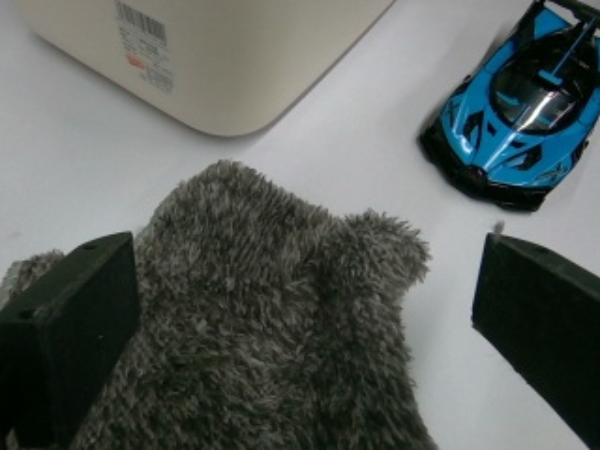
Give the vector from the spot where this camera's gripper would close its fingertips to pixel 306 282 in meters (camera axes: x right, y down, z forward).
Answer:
(0.001, 0.013, 0.031)

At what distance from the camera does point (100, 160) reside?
190mm

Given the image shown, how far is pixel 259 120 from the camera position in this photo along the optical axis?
195 mm

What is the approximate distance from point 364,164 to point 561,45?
0.13 m

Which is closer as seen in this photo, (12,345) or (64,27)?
(12,345)

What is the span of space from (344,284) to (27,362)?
3.50 inches

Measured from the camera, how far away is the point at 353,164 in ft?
0.69

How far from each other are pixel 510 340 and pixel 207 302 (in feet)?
0.28

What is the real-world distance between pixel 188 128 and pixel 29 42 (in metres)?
0.12

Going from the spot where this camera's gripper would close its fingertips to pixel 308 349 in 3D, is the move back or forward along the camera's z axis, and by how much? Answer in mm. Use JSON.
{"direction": "forward", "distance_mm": 22}

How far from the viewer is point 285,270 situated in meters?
0.15

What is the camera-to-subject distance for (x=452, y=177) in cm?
20.8

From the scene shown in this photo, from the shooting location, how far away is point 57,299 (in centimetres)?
6.3

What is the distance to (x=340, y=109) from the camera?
230mm

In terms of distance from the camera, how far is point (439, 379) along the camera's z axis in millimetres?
162

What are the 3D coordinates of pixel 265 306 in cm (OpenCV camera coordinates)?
(-1.2, 2.8, 13.8)

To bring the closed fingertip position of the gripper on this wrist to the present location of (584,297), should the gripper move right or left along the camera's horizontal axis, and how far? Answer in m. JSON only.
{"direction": "right", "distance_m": 0.043}

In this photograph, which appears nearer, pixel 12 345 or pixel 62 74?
pixel 12 345

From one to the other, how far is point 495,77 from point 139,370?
220 mm

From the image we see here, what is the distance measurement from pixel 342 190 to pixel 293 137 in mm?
40

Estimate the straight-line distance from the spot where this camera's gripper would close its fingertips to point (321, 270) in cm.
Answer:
3.1

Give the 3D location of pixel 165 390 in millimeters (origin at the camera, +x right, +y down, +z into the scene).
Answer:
(-37, 45, 108)

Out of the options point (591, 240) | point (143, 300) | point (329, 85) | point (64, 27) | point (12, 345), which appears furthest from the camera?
point (329, 85)

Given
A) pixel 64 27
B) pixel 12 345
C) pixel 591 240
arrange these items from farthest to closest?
pixel 591 240, pixel 64 27, pixel 12 345

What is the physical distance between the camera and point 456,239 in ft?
0.65

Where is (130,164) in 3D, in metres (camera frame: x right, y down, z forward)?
(-0.083, -0.030, 0.192)
